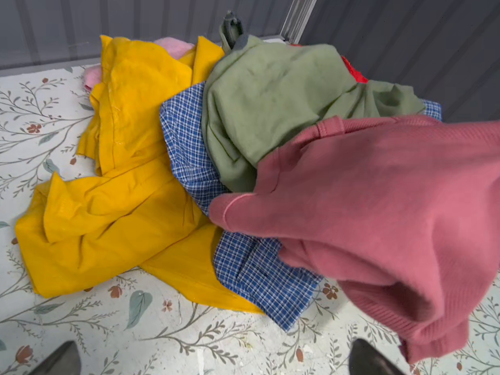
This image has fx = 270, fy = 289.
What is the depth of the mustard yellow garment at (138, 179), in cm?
28.6
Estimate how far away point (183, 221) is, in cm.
29.9
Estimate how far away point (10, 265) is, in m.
0.243
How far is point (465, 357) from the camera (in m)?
0.300
